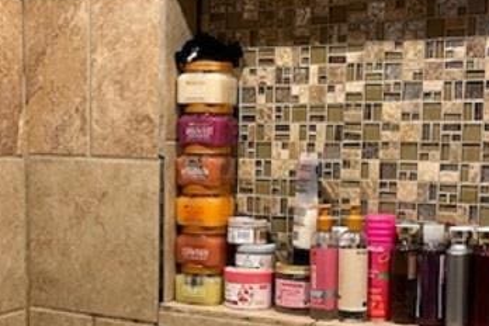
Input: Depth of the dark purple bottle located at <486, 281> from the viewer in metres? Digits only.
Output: 1.9
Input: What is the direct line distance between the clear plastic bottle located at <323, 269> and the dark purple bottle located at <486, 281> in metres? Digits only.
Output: 0.3
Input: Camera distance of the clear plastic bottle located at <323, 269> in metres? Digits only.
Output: 2.0
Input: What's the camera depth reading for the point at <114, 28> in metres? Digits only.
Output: 2.1
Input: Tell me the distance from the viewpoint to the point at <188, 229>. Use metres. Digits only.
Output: 2.2
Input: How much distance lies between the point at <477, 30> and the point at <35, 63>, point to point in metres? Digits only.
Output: 0.8
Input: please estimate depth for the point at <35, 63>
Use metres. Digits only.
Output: 2.2
